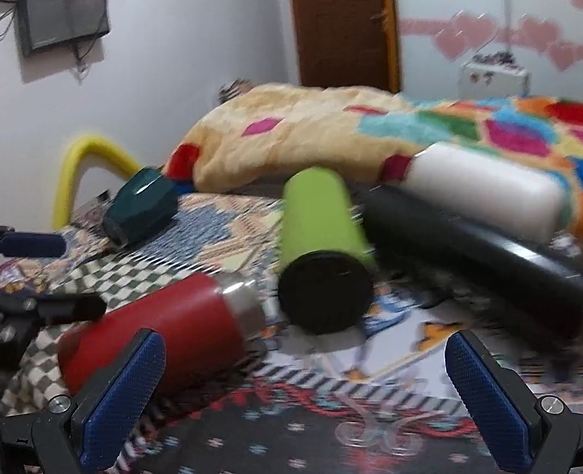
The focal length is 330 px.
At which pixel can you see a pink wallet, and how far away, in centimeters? can't see any pink wallet
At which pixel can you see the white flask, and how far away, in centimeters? (482, 191), 23 cm
